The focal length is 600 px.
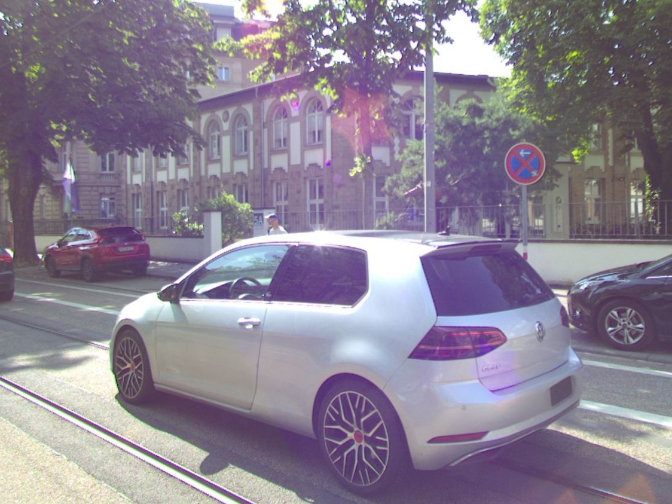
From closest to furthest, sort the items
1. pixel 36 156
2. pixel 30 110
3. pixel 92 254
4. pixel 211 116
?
pixel 92 254 < pixel 36 156 < pixel 30 110 < pixel 211 116

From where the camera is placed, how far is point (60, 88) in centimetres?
2070

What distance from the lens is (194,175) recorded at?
33.4 m

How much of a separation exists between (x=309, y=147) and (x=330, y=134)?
5.40ft

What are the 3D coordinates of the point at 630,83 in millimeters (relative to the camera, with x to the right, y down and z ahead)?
(9374, -5213, 18386)

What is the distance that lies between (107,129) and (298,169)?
904 centimetres

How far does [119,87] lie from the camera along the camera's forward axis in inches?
835

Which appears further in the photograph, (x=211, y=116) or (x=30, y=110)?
(x=211, y=116)

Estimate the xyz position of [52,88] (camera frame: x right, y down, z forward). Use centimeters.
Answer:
(-1034, -581, 2185)

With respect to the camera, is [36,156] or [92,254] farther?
[36,156]

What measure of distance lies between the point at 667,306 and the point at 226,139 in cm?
2714

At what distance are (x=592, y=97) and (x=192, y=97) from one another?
1473 cm

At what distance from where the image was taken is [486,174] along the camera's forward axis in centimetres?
1915

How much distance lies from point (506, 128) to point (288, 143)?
11.5 meters

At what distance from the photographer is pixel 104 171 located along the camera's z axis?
54174 mm

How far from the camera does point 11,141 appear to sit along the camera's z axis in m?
23.0

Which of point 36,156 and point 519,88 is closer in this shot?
point 519,88

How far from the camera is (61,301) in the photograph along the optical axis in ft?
43.1

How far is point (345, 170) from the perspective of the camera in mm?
25365

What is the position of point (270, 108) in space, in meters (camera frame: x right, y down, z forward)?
(-3.14, -6.76, 28.66)

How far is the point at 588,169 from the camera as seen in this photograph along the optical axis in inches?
1149

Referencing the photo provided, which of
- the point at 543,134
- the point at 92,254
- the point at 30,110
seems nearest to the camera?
the point at 92,254

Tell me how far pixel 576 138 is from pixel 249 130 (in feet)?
50.9
